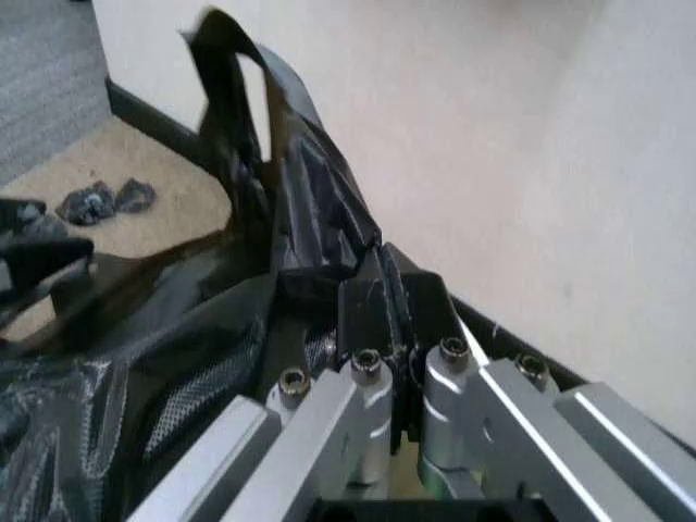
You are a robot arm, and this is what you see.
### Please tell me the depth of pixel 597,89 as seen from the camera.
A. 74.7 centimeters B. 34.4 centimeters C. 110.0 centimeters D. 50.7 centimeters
B

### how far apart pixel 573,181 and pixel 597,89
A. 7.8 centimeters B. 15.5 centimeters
A

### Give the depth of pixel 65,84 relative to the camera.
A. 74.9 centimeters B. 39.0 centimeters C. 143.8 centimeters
A

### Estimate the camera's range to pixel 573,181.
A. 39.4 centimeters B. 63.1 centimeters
A

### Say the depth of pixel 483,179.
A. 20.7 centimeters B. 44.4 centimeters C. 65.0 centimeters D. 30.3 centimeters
B

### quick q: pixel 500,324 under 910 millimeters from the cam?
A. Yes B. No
A

